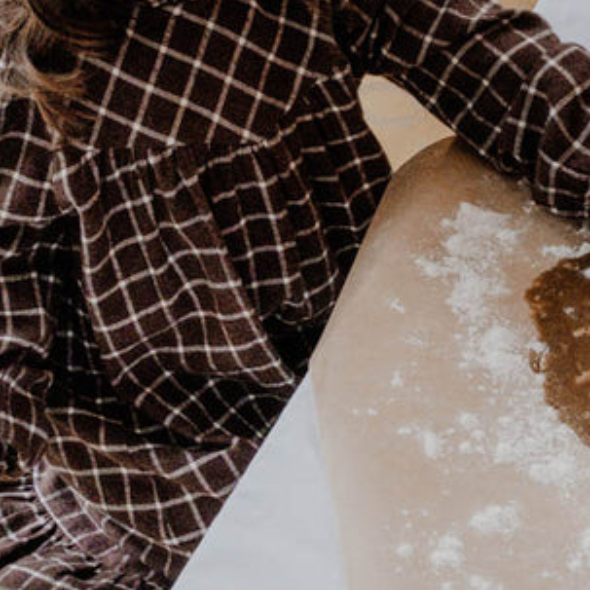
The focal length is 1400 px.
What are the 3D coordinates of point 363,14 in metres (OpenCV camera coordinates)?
(0.06, -0.24, 1.16)

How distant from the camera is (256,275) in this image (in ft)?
3.88

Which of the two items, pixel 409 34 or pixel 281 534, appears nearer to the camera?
pixel 281 534

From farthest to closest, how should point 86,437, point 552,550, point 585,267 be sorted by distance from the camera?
point 86,437
point 585,267
point 552,550

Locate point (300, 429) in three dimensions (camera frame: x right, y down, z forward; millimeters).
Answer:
(4, 83, 891)

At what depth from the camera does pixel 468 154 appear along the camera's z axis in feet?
3.65

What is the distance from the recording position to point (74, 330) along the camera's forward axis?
1222mm

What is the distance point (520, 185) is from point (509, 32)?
0.15 metres

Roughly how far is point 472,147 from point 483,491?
14.6 inches

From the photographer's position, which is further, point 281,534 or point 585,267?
point 585,267

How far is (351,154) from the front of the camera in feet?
3.93

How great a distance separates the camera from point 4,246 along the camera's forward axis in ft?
3.79

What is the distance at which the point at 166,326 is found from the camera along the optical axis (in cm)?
117

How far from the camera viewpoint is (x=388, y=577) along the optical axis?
2.59ft

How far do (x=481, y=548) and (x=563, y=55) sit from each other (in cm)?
47

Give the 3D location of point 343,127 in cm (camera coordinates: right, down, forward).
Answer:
(4, -14, 119)

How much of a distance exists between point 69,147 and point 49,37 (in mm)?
89

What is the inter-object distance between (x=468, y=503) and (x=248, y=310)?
38 cm

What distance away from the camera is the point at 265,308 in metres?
1.21

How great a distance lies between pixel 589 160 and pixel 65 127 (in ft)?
1.32

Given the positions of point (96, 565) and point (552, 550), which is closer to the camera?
point (552, 550)

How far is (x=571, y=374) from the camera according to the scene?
2.96 ft

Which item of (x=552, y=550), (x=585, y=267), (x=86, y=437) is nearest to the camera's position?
(x=552, y=550)
